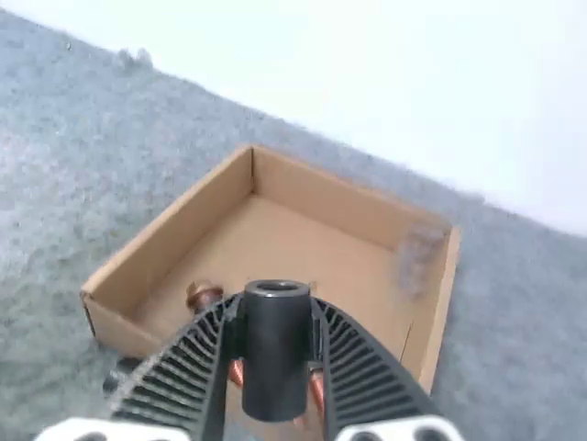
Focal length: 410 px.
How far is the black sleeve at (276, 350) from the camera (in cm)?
11.1
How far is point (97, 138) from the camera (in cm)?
32.4
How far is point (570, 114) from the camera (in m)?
0.302
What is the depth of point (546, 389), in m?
0.230
